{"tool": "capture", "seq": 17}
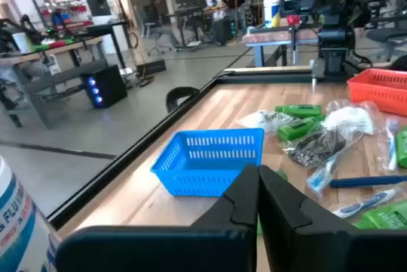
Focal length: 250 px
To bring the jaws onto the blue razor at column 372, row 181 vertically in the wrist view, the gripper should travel 5 in down.
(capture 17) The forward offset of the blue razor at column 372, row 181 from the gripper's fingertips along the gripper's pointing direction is 8 in.
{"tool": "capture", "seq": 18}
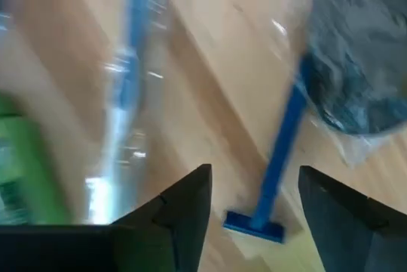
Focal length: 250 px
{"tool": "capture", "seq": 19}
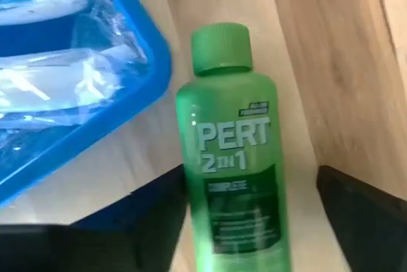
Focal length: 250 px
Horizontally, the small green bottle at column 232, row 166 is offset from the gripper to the left.
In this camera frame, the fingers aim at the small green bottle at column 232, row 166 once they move up.
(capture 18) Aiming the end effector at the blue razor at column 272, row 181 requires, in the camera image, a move down.
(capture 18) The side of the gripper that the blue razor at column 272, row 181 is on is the right.
